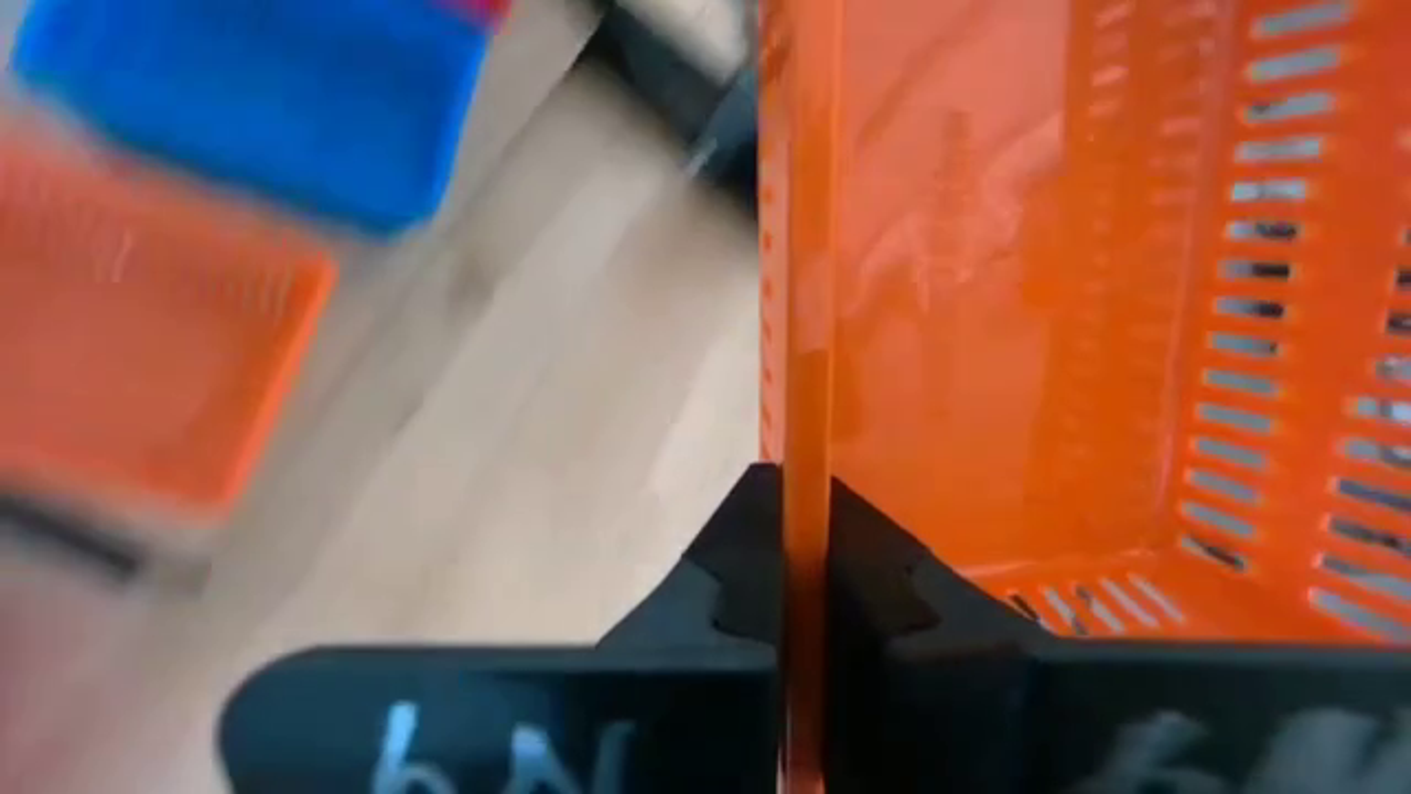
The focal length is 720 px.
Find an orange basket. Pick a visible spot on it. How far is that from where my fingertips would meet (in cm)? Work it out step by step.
Where the fingertips would meet: at (771, 517), depth ≈ 10.9 cm
Orange basket: at (164, 294), depth ≈ 31.5 cm
Ahead = object depth - fingertip depth = 31.5 - 10.9 = 20.6 cm
Right of the fingertips ≈ -25.1 cm
Down from the fingertips ≈ -6.4 cm
Straight-line distance = sqrt(ahead^2 + right^2 + down^2) = sqrt(20.6^2 + (-25.1)^2 + (-6.4)^2) = 33.1 cm
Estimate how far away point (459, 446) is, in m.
0.406
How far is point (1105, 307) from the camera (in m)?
0.189
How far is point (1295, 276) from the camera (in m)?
0.176
